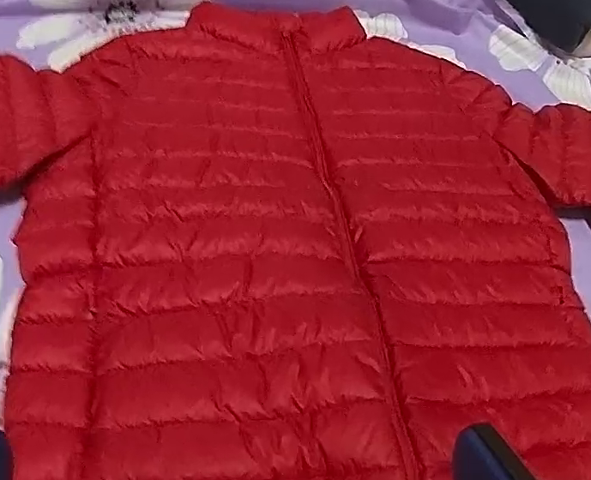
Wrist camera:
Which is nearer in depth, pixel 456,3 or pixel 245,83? pixel 245,83
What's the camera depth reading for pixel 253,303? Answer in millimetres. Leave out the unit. 281
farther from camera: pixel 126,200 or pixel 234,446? pixel 126,200
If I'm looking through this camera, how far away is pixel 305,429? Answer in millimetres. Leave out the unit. 232
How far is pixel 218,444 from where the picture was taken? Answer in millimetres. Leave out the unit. 226
